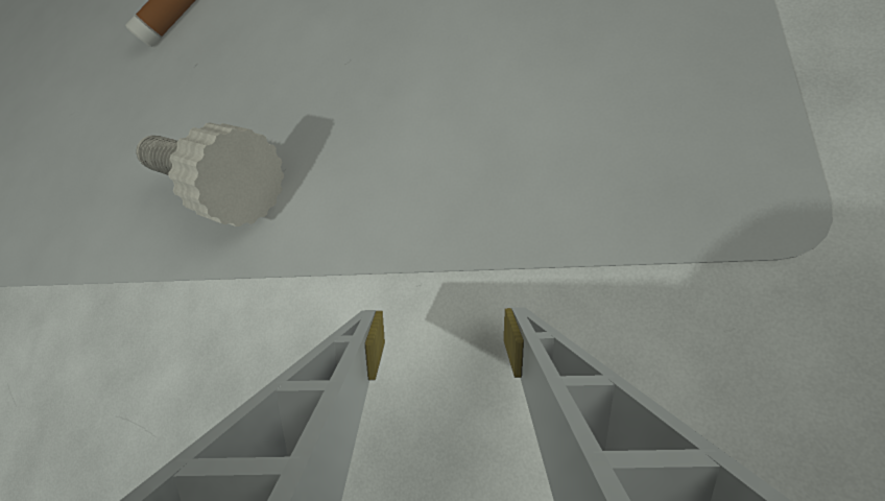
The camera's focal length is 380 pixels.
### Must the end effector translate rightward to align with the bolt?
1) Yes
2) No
2) No

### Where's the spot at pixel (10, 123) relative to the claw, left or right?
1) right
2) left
2) left

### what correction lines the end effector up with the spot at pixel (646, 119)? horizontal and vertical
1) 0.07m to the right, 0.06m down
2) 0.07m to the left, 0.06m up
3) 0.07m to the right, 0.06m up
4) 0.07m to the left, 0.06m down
3) 0.07m to the right, 0.06m up

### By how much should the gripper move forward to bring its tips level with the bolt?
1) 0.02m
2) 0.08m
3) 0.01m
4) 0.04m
4) 0.04m

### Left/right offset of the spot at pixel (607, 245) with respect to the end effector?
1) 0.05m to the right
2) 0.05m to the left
1) 0.05m to the right

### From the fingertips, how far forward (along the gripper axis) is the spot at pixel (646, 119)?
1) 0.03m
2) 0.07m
1) 0.03m

